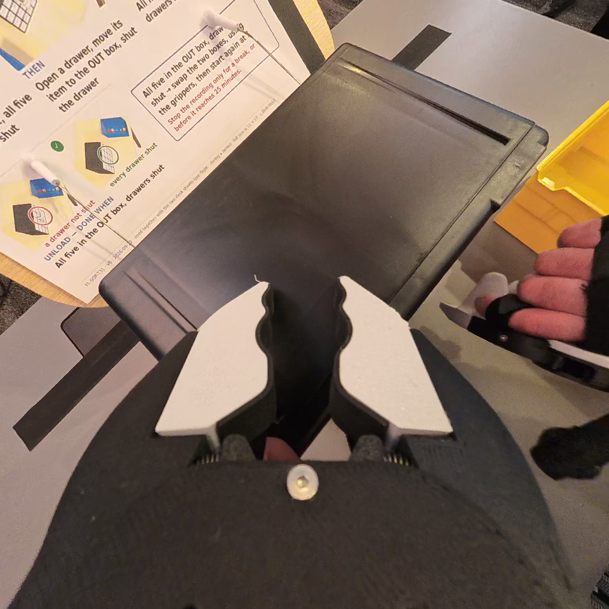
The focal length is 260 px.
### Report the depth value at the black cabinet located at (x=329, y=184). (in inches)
6.4 inches.

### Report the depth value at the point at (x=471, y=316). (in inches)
9.7 inches.

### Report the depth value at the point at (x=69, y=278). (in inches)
7.7 inches.

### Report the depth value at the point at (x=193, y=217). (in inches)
6.6 inches.

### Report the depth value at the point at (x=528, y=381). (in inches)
12.4 inches.

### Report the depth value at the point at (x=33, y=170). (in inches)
6.8 inches.

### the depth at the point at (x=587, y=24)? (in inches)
51.5 inches.

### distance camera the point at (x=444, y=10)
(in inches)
19.0 inches.

